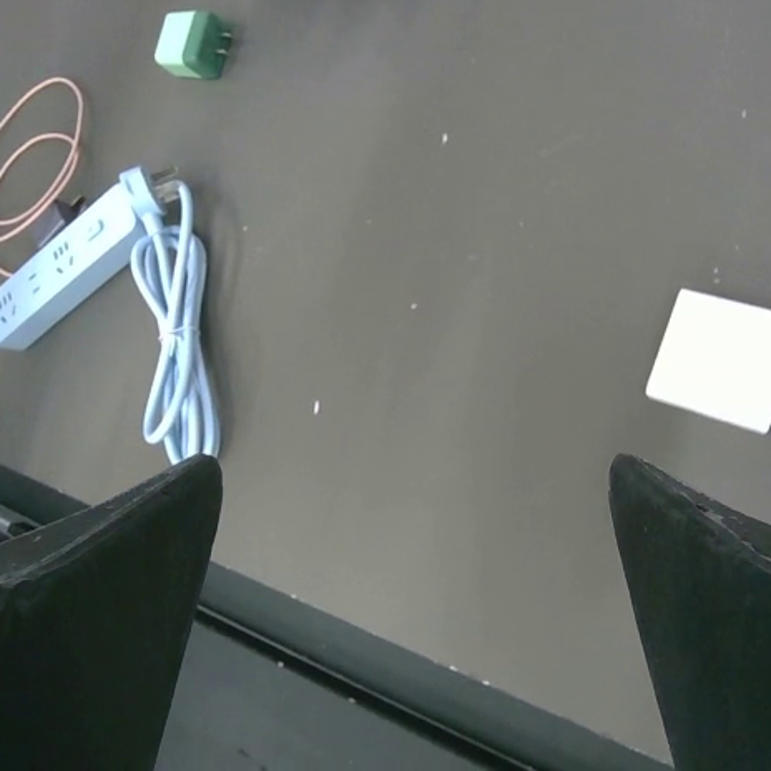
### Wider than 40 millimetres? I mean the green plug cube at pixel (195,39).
yes

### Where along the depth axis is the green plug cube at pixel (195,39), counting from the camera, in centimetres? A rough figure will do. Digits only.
47

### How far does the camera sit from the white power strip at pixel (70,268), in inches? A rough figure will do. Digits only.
19

